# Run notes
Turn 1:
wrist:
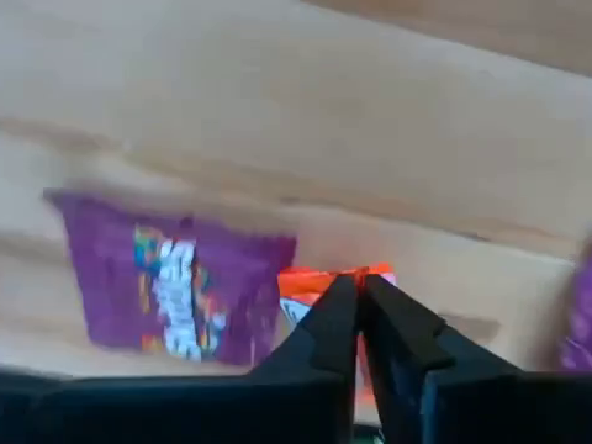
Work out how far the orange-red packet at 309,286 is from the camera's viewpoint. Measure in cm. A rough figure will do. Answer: It's roughly 13 cm from the lens.
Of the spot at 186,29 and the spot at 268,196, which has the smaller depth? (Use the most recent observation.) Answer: The spot at 186,29 is nearer the lens.
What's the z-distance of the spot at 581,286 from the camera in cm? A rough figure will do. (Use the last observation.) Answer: I'd say 13 cm.
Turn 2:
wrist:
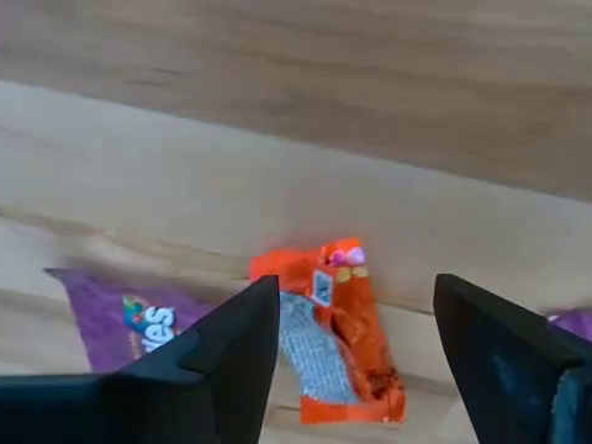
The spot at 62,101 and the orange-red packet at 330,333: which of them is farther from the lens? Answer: The orange-red packet at 330,333 is more distant.
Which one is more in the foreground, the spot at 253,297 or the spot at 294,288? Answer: The spot at 253,297 is the nearer one.
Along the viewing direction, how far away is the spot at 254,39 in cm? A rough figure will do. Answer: It's about 9 cm away.
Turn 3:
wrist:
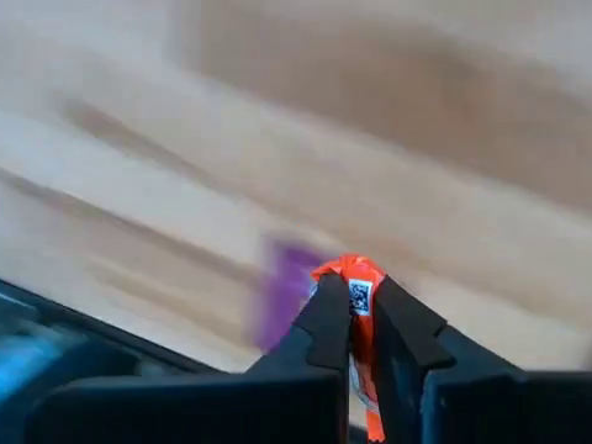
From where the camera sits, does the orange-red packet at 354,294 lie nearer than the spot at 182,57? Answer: yes
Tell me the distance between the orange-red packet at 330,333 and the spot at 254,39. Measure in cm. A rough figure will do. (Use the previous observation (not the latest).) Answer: Best guess: 9 cm.
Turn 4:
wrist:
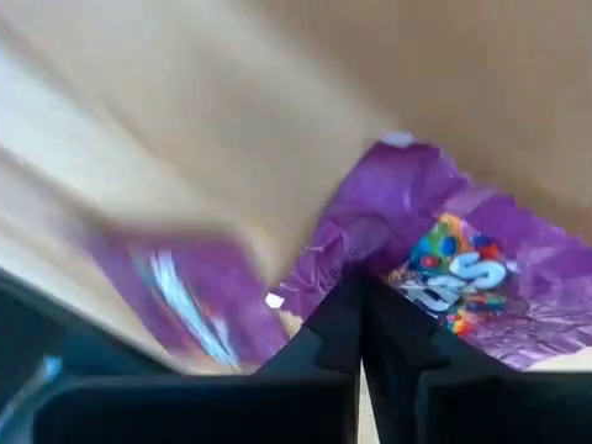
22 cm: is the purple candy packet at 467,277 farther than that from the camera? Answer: no
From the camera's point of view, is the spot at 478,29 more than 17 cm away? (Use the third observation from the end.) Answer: no
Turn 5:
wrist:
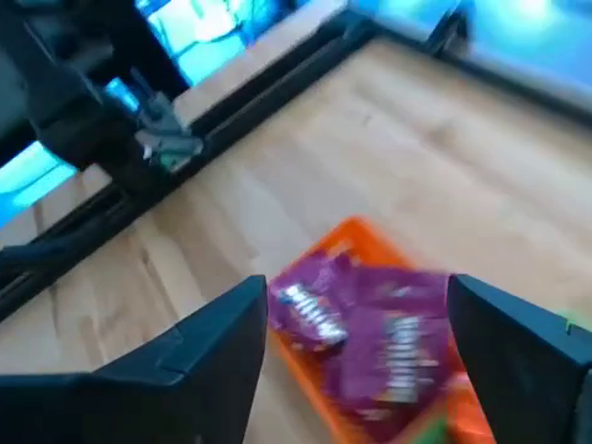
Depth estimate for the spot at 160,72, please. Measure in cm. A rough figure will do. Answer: Estimated at 78 cm.
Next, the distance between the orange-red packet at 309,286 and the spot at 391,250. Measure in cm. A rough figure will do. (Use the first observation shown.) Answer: About 3 cm, straight-line.
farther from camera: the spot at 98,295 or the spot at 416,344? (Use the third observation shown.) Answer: I think the spot at 98,295.
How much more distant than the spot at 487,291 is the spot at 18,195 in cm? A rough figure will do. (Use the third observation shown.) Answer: About 6 cm.
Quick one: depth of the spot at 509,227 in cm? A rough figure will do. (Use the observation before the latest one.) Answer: Somewhere near 8 cm.
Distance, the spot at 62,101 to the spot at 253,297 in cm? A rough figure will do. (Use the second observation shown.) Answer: 7 cm or so.
